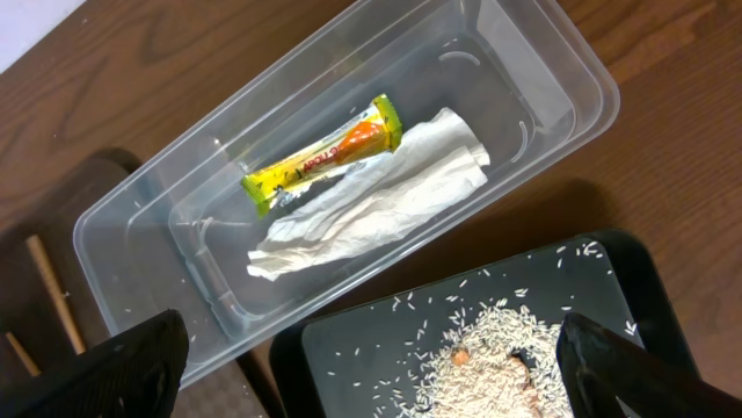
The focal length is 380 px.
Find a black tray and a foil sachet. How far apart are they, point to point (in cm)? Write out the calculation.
Black tray: at (627, 289), depth ≈ 26.4 cm
Foil sachet: at (325, 157), depth ≈ 29.2 cm
Offset in the image plane ≈ 23.8 cm
Depth offset = 29.2 - 26.4 = 2.8 cm
Distance = √(offset in the image plane² + depth offset²) = √(23.8² + 2.8²) = 24.0 cm
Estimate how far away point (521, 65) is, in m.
0.25
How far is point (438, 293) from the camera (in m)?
0.30
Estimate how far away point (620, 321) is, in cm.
26.6
